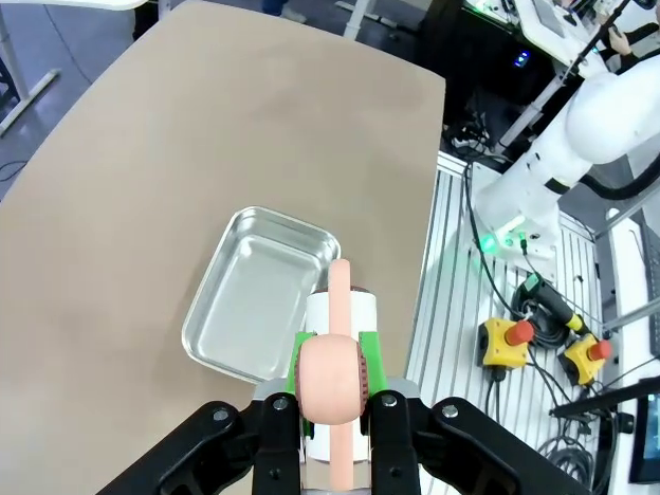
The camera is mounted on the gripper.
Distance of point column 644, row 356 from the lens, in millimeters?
The camera is 679 mm from point column 644, row 356.

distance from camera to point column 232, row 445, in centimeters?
It's 10 cm away.

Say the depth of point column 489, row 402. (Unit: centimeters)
Around 59 cm.

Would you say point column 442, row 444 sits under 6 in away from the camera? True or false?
true

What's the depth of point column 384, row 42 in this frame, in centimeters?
It's 216 cm away.

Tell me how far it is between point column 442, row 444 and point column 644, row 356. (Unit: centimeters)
approx 95 cm

